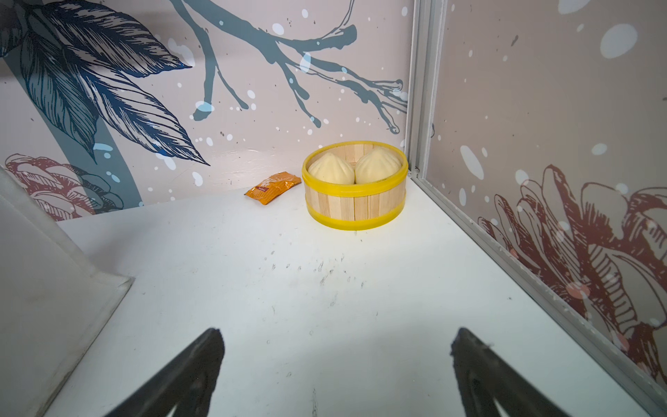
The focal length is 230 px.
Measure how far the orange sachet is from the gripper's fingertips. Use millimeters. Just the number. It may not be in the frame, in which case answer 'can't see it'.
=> 366
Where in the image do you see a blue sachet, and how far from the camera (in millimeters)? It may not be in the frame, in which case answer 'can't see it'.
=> can't see it
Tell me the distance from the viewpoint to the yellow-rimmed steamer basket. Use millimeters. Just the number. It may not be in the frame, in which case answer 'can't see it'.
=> 314
